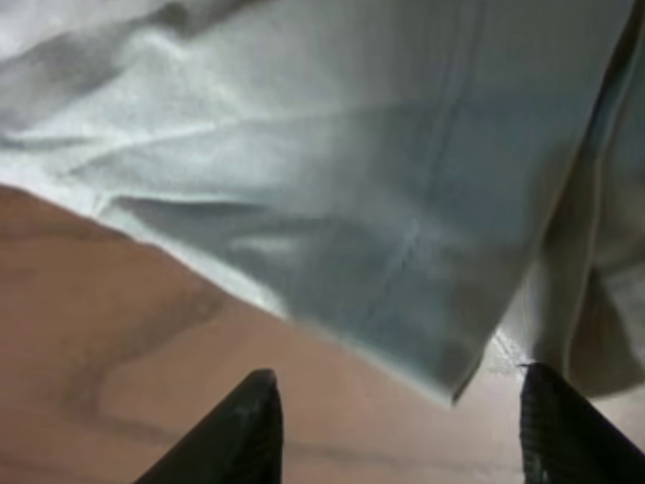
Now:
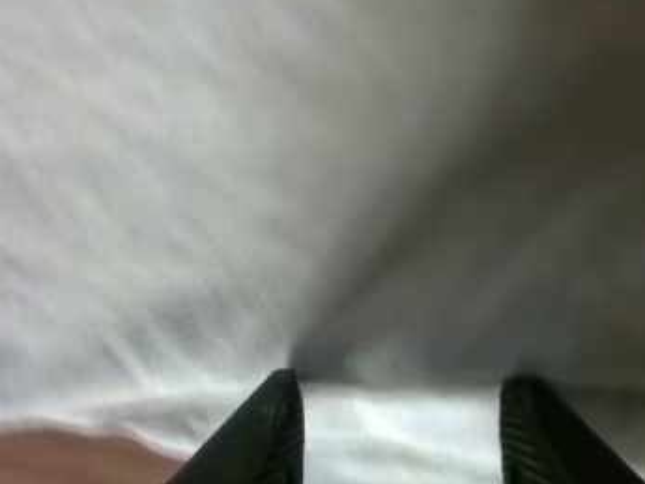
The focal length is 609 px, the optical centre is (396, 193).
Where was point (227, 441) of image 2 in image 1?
on the gripper
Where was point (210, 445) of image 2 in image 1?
on the gripper
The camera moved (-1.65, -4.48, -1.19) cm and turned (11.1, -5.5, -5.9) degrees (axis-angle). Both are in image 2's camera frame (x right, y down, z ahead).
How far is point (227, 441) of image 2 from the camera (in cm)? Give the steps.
In image 1: it moves with the camera, so can't triangulate
Depth ≈ 7.0 cm
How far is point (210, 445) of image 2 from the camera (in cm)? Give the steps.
In image 1: it moves with the camera, so can't triangulate
Depth ≈ 7.0 cm
